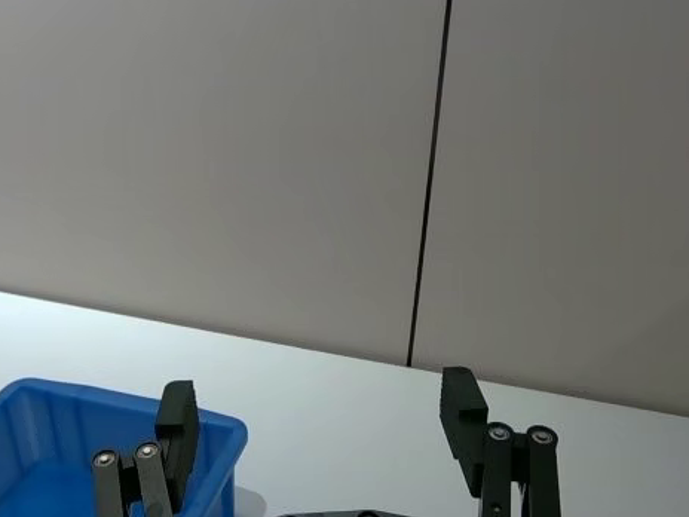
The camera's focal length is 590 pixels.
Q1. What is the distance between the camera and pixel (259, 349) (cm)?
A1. It's 59.0 centimeters away.

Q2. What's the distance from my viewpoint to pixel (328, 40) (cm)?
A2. Close to 48.6 centimeters.

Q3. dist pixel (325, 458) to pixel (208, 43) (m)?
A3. Approximately 0.368 meters.

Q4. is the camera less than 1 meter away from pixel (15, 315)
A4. Yes

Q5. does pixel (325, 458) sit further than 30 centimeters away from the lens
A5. Yes

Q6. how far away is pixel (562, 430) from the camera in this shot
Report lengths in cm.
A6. It's about 51.0 centimeters away.

